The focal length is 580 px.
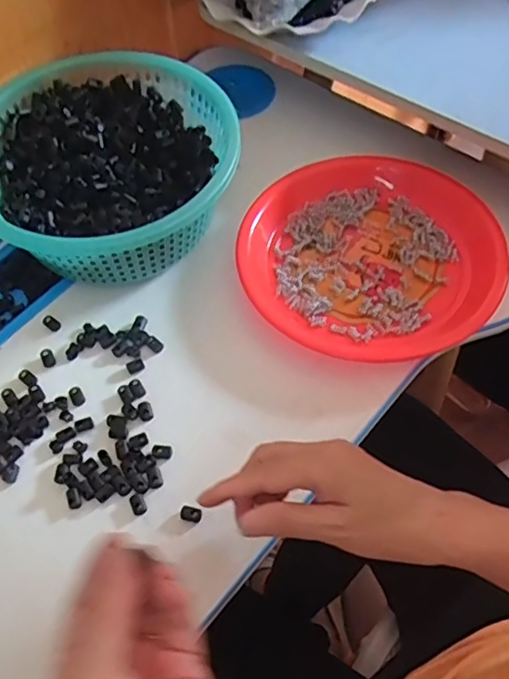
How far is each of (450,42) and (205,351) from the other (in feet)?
1.497

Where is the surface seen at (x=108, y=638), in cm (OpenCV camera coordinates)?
(-6.6, 13.6, 25.1)

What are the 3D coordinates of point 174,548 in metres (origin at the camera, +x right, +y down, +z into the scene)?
(-0.059, 0.154, 0.413)

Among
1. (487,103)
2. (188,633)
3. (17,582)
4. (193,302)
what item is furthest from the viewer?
(487,103)

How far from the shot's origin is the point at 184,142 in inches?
23.49

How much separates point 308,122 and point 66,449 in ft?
1.534

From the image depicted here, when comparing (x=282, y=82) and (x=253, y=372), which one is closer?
(x=253, y=372)

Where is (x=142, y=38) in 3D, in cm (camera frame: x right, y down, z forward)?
(-13.3, -35.3, 71.5)

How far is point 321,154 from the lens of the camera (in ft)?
2.203

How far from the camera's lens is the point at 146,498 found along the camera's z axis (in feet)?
1.409

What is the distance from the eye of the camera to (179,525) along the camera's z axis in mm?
418

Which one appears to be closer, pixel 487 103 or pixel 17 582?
pixel 17 582

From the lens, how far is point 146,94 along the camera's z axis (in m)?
0.614

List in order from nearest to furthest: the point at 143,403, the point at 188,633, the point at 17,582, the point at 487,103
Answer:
the point at 188,633, the point at 17,582, the point at 143,403, the point at 487,103

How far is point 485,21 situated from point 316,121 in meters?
0.202

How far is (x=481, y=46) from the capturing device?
2.172 ft

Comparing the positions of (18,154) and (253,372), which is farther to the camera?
(18,154)

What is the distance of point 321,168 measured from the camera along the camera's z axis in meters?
0.594

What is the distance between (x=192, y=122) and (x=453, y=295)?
0.304 meters

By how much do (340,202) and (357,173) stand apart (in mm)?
35

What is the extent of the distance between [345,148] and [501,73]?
0.180 metres

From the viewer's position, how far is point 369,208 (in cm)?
58.2

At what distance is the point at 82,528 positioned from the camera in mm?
419
